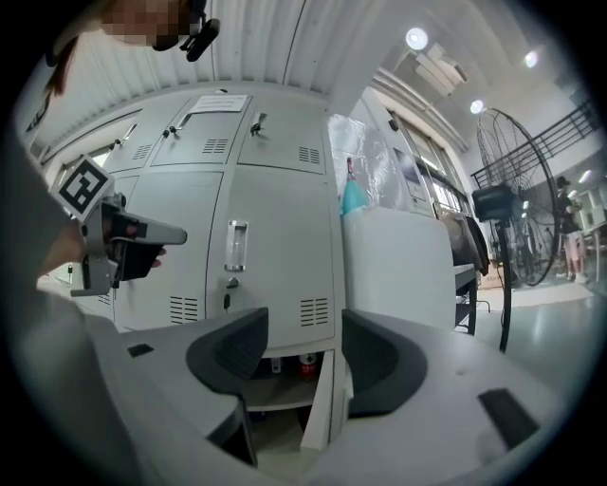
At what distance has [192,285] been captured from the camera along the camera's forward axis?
0.25 metres

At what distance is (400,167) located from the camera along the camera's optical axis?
4.197 ft

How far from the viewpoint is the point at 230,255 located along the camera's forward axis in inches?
10.67

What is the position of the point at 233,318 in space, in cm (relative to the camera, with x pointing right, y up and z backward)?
(-4.1, -4.6, -7.1)

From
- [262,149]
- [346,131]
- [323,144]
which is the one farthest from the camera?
[346,131]

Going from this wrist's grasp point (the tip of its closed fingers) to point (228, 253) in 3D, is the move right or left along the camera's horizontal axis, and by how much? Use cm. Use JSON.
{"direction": "left", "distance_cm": 14.9}

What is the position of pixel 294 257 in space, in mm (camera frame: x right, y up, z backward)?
(-23, -42, -319)

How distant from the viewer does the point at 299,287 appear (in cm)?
30.5

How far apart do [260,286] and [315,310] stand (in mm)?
135

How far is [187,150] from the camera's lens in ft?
1.04

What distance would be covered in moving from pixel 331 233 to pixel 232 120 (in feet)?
1.69

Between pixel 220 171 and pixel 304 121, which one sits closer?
pixel 220 171

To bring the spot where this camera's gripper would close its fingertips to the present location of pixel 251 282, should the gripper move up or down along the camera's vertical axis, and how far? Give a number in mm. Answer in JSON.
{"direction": "down", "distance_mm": 35}

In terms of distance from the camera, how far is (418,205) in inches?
46.51

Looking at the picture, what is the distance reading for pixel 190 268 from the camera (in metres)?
0.26

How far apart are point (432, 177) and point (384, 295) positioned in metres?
3.22

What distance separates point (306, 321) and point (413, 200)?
4.909 ft

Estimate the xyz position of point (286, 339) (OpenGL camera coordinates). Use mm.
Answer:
(-38, -214, -267)

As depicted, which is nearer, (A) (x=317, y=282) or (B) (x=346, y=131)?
(A) (x=317, y=282)

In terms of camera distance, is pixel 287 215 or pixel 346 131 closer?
pixel 287 215

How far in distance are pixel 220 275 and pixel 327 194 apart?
0.34 meters

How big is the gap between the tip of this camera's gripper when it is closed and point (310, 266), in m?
0.22

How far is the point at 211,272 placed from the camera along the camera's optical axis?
0.890 feet

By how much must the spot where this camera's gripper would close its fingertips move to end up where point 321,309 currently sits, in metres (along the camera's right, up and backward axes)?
(0.045, -0.110, -0.201)

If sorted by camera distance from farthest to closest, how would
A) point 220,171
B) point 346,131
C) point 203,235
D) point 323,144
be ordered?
point 346,131
point 323,144
point 220,171
point 203,235

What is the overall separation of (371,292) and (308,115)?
0.67 m

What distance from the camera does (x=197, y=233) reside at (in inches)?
11.07
